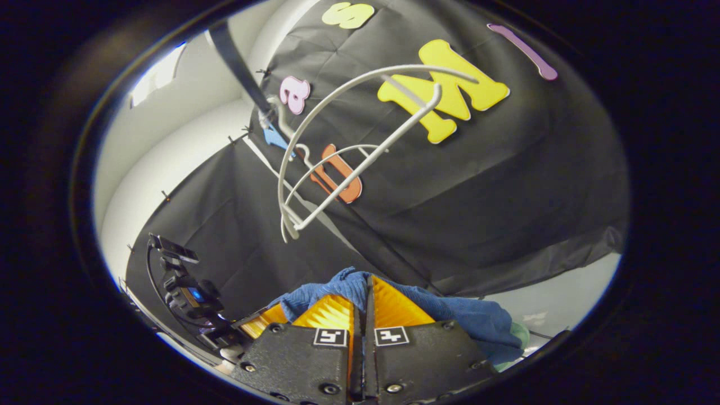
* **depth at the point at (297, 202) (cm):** 100.8
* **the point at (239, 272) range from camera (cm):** 96.0
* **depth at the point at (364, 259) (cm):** 104.5
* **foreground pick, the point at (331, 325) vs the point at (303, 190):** point at (331, 325)
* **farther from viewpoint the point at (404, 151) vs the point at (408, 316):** point at (404, 151)
